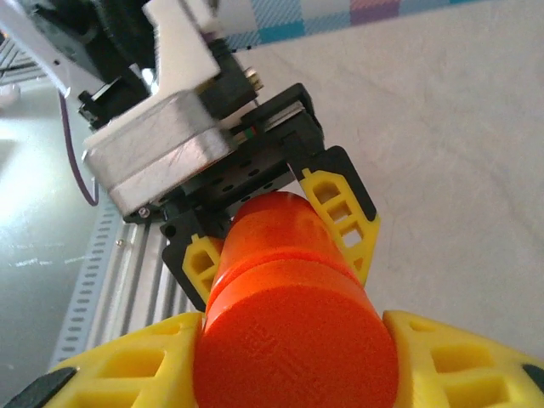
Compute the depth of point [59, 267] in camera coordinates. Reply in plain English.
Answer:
Looking through the camera, point [59, 267] is about 44.3 cm away.
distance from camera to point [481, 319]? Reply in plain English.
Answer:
The camera sees point [481, 319] at a depth of 30.3 cm.
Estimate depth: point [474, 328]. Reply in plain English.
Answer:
The estimated depth of point [474, 328] from the camera is 30.0 cm.
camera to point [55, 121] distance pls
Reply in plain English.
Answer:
Point [55, 121] is at a depth of 61.3 cm.
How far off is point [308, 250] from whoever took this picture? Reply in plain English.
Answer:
The scene depth at point [308, 250] is 8.6 cm.
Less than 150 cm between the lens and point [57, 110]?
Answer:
Yes.
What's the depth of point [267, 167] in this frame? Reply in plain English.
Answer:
Measured from the camera, point [267, 167] is 17.3 cm away.
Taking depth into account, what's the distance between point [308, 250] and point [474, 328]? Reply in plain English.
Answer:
The distance from point [308, 250] to point [474, 328] is 29.5 cm.
